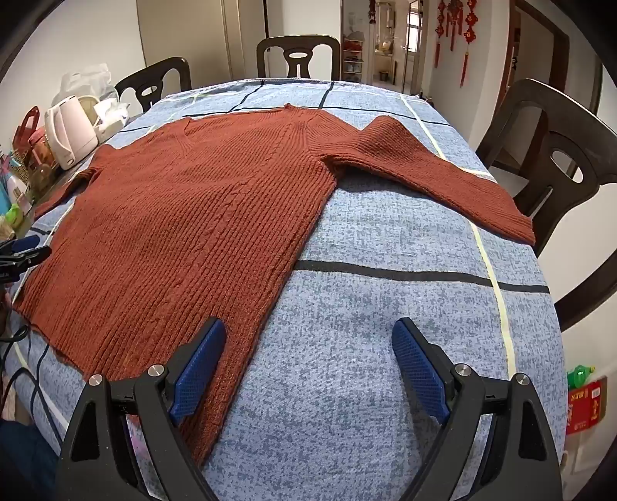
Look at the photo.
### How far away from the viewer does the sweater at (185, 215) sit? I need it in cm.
15.6 centimeters

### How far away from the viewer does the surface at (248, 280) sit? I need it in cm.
12.7 centimeters

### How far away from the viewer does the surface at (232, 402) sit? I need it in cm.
9.1 centimeters

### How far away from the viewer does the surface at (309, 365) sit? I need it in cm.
10.3 centimeters

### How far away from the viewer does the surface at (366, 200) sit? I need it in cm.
17.1 centimeters

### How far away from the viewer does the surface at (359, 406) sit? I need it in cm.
8.9 centimeters

